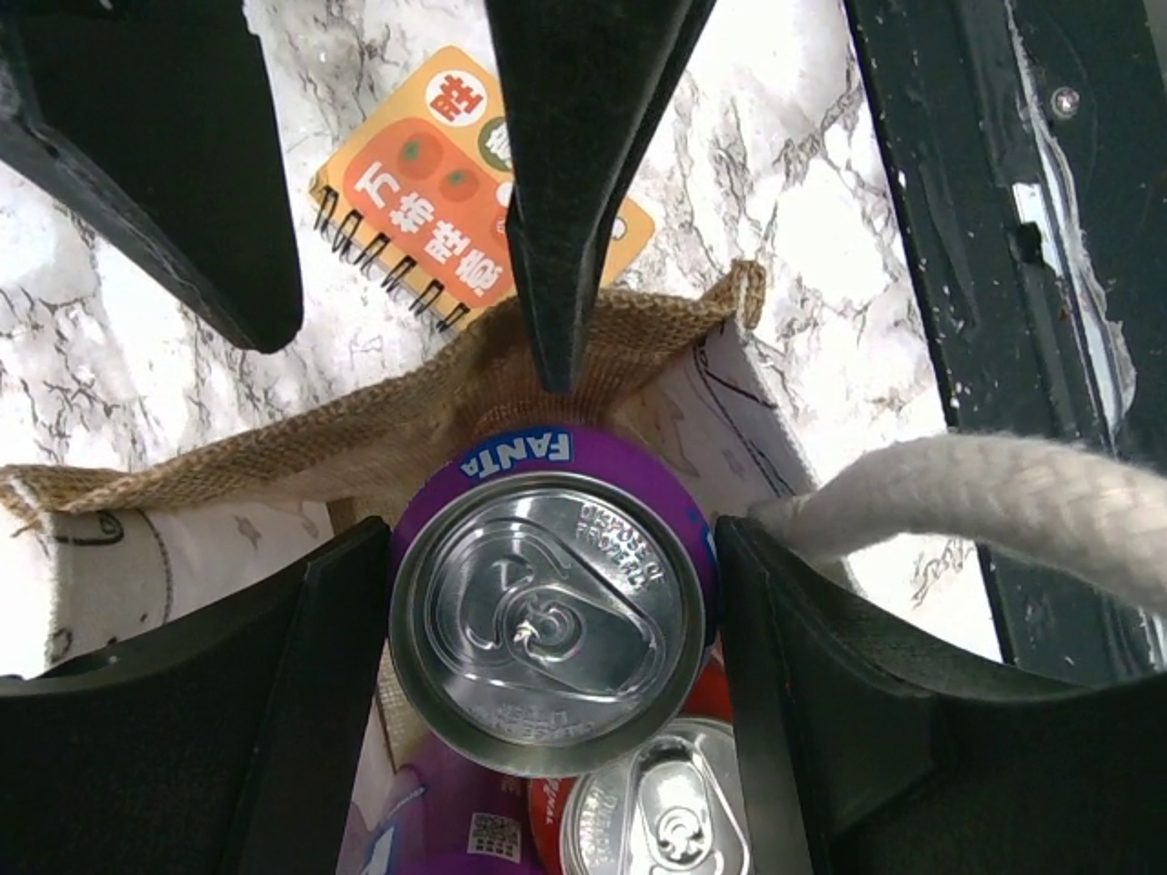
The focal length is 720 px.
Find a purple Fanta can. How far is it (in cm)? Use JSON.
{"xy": [553, 618], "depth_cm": 12.2}
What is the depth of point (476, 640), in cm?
12.3
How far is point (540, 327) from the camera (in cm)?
10.0
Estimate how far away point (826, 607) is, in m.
0.095
